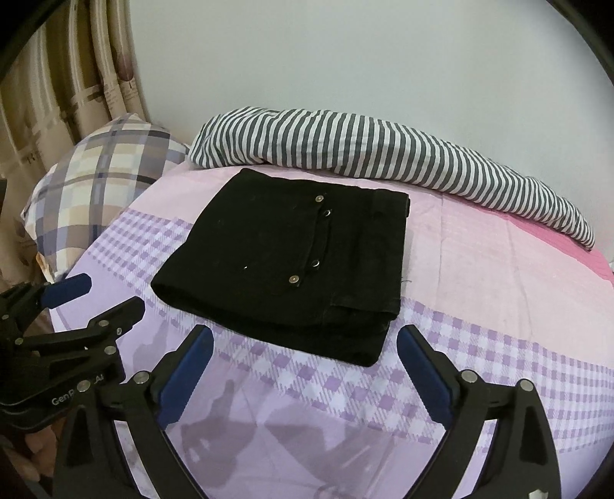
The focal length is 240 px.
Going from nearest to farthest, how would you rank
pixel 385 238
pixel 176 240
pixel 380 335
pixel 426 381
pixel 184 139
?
pixel 426 381, pixel 380 335, pixel 385 238, pixel 176 240, pixel 184 139

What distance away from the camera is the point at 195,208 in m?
0.359

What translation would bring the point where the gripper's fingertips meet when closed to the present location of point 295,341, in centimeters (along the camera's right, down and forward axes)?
(-1.1, 3.5, 7.4)

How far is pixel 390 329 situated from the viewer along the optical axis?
0.214 meters

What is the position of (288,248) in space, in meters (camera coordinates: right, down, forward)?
(-0.018, -0.012, 0.246)

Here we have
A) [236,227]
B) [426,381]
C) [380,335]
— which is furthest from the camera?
[236,227]

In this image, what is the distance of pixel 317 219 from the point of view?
259 mm

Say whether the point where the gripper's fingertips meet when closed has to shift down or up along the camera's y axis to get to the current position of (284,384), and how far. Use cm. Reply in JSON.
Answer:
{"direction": "down", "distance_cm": 7.2}

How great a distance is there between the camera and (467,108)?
333mm

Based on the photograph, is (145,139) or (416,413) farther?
(145,139)

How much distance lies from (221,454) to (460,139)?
0.644 m

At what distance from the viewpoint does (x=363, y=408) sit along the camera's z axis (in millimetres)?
166

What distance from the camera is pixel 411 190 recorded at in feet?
1.200

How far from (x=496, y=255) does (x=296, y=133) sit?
0.372 metres

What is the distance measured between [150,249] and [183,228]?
0.062 metres

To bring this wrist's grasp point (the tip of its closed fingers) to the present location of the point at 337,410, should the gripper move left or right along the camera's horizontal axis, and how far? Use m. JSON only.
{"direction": "right", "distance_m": 0.025}

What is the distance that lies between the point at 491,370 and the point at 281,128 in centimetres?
45.5

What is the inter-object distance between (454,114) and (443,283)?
38.6cm

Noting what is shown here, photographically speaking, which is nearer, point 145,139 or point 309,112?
point 309,112

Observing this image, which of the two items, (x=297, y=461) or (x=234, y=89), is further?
(x=234, y=89)

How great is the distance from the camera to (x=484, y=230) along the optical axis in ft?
0.990

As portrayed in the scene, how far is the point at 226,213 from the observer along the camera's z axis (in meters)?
0.287

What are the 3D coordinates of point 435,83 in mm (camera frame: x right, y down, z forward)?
(266, -365, 330)

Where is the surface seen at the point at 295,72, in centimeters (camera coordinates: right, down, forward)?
(-2.4, -43.6, 42.1)

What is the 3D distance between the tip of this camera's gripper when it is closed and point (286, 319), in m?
0.066

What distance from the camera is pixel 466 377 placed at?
64 millimetres

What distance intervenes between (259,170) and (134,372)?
381 mm
